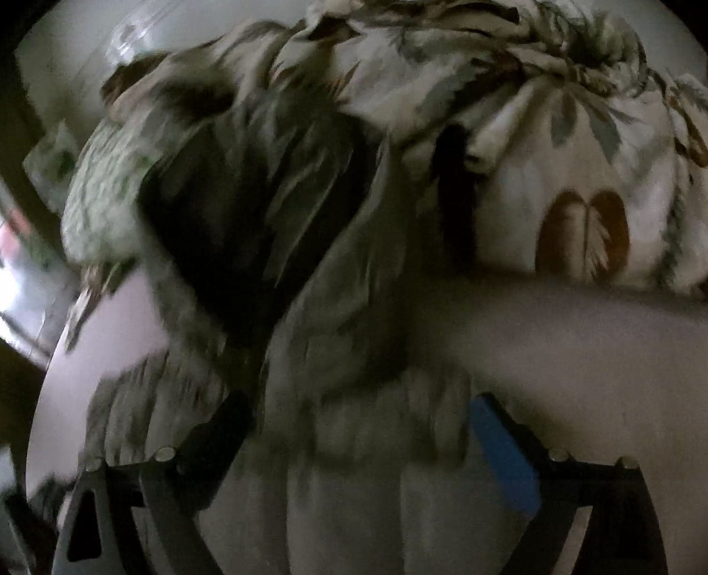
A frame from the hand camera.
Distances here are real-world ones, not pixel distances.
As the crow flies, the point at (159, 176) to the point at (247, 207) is 0.100 metres.
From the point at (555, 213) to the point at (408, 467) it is 0.259 metres.
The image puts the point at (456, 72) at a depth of 0.212 metres.
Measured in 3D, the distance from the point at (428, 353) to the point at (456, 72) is 0.283 metres.
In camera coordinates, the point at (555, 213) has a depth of 0.221 metres.
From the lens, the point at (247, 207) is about 0.238 metres away.
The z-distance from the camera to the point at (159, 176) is 0.215 metres.
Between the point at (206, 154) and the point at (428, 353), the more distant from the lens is the point at (428, 353).
